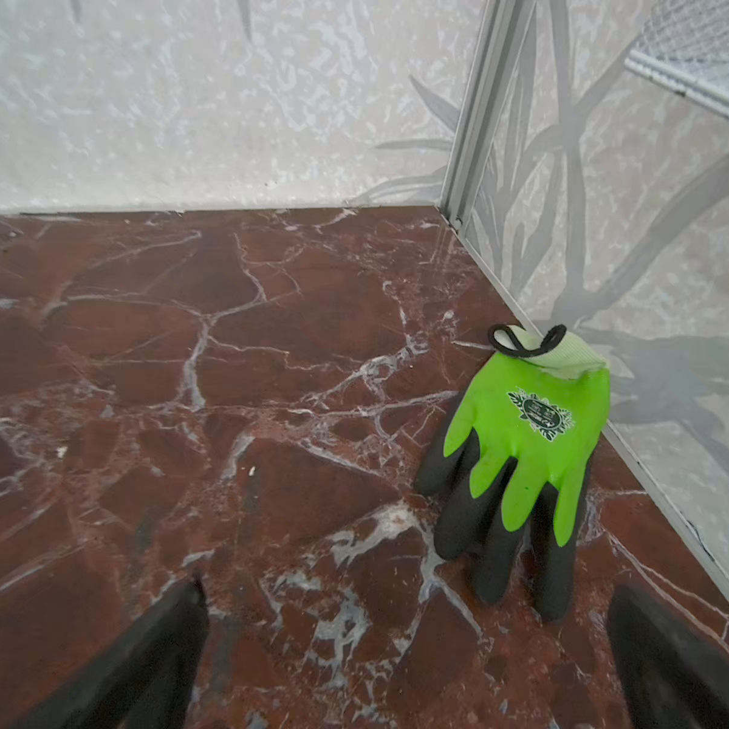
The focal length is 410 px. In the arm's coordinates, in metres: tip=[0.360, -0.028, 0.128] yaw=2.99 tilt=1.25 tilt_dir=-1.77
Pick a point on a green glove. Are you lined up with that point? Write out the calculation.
Green glove: pixel (527, 441)
Going straight down, the gripper lands at: (356, 698)
Gap right in the image ≈ 0.100 m
Gap up in the image ≈ 0.122 m
Image right, in the arm's axes = (cos(yaw), sin(yaw)) = (cos(2.99), sin(2.99)) = (-0.989, 0.151)
Image up, in the arm's axes = (-sin(yaw), cos(yaw)) = (-0.151, -0.989)
Move = gap right × image right + gap up × image up = 0.100 × (-0.989, 0.151) + 0.122 × (-0.151, -0.989) = (-0.117, -0.106) m
Target = tip + move = (0.360, -0.028) + (-0.117, -0.106) = (0.243, -0.134) m
Distance to move = √((-0.117)² + (-0.106)²) = 0.158 m
Lined up (within 0.02 m)? 0.158 ≥ 0.02, so no
